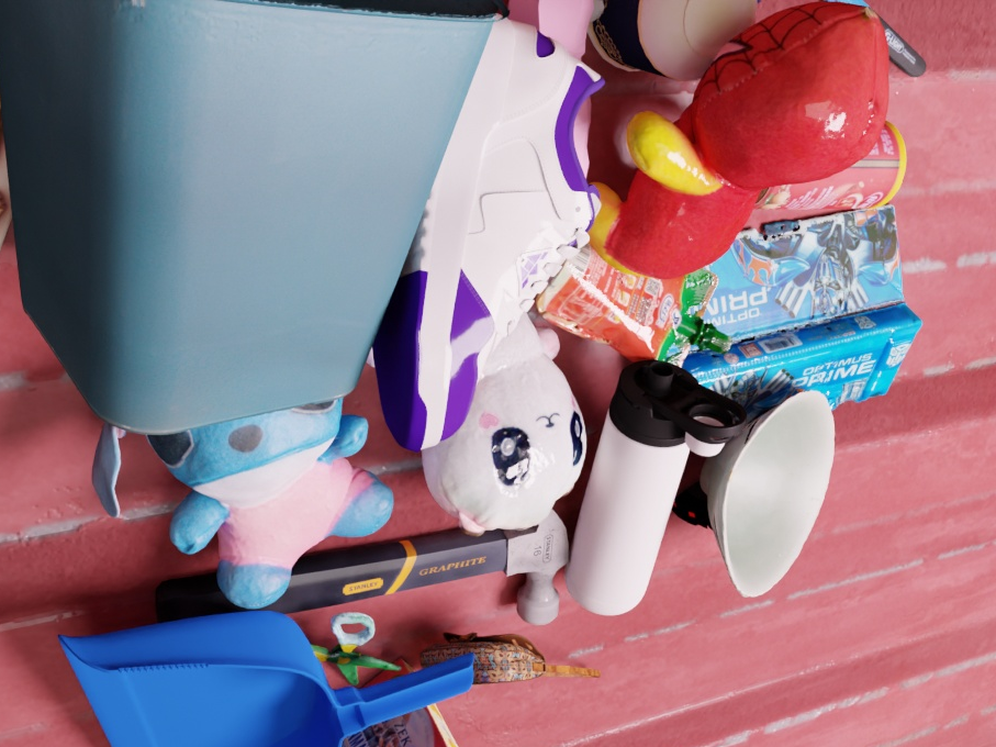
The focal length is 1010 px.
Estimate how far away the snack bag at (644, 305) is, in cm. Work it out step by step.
Edges: (535, 301), (731, 342)
True size: about 14.3 cm
Apparent size = sqrt((731 - 535)^2 + (342 - 301)^2) = 200 px
Distance = focal length * true size / apparent size = 1010 * 14.3 / 200 = 72.2 cm
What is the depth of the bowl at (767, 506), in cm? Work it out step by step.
Edges: (768, 411), (767, 592)
True size: about 14.5 cm
Apparent size = sqrt((768 - 767)^2 + (592 - 411)^2) = 181 px
Distance = focal length * true size / apparent size = 1010 * 14.5 / 181 = 80.9 cm
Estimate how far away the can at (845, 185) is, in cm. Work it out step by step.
Edges: (760, 209), (899, 130)
True size: about 11.7 cm
Apparent size = sqrt((899 - 760)^2 + (209 - 130)^2) = 160 px
Distance = focal length * true size / apparent size = 1010 * 11.7 / 160 = 73.9 cm
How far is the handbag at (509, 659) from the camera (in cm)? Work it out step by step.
Edges: (422, 666), (583, 666)
True size: about 13.4 cm
Apparent size = 583 - 422 = 161 px
Distance = focal length * true size / apparent size = 1010 * 13.4 / 161 = 84.1 cm
